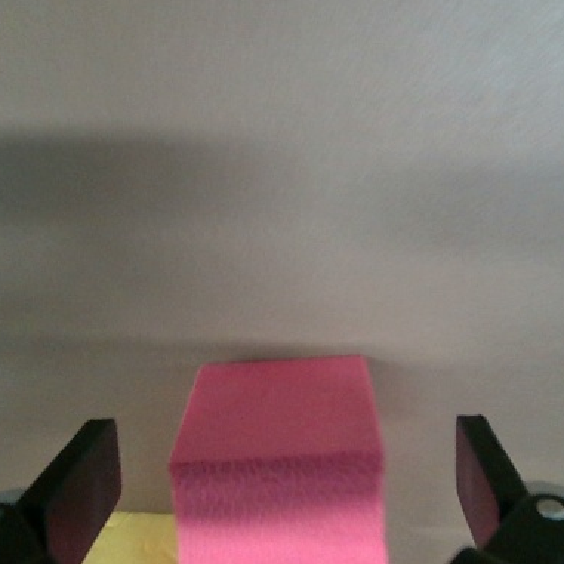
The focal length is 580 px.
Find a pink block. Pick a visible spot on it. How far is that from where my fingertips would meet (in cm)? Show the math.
Where the fingertips would meet: at (290, 424), depth: about 16.4 cm
Pink block: at (276, 464), depth: about 15.3 cm
Forward = object depth - fingertip depth = 15.3 - 16.4 = -1.1 cm
Right of the fingertips: about -0.3 cm
Down from the fingertips: about 0.7 cm
Straight-line distance = sqrt(forward^2 + right^2 + down^2) = sqrt((-1.1)^2 + (-0.3)^2 + 0.7^2) = 1.3 cm
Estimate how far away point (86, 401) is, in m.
0.212
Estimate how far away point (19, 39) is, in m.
0.187
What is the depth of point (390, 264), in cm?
20.5
